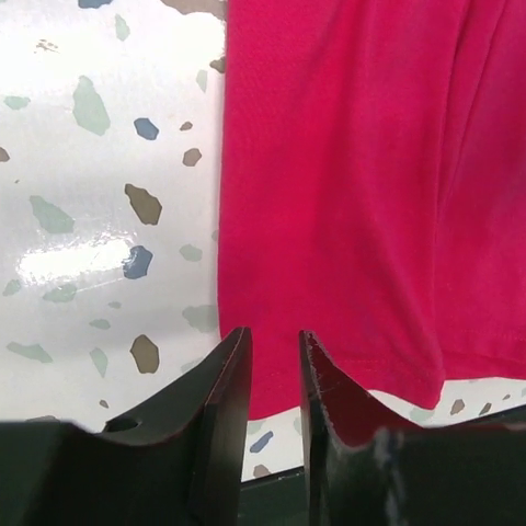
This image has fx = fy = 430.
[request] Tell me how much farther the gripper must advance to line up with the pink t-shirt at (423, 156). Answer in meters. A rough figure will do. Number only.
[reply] 0.09
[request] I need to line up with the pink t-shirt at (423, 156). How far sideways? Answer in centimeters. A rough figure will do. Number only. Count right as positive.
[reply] 7
